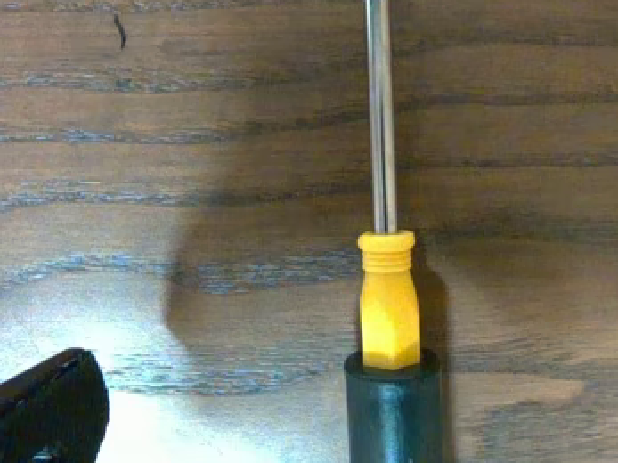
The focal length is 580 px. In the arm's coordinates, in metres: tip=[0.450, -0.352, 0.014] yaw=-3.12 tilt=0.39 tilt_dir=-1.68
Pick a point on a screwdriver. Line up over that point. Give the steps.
Screwdriver: at (392, 367)
Spot straight below the gripper: (361, 377)
Error right in the image ≈ 0.005 m
Error up in the image ≈ 0.002 m
Image right, in the arm's axes = (cos(yaw), sin(yaw)) = (cos(-3.12), sin(-3.12)) = (-1.000, -0.022)
Image up, in the arm's axes = (-sin(yaw), cos(yaw)) = (0.022, -1.000)
Move = error right × image right + error up × image up = 0.005 × (-1.000, -0.022) + 0.002 × (0.022, -1.000) = (-0.005, -0.002) m
New position = tip + move = (0.450, -0.352) + (-0.005, -0.002) = (0.445, -0.354) m
Length of the move = √((-0.005)² + (-0.002)²) = 0.005 m
Lined up already (within 0.02 m)? 0.005 < 0.02, so yes
